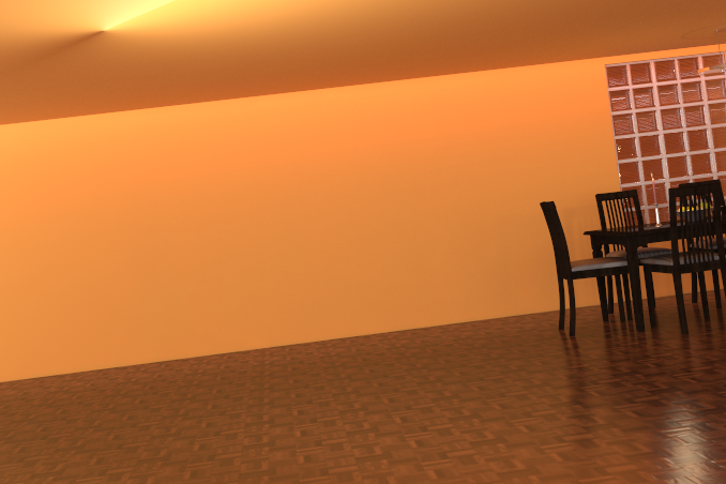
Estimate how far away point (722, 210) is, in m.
5.741
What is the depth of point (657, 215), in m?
5.659
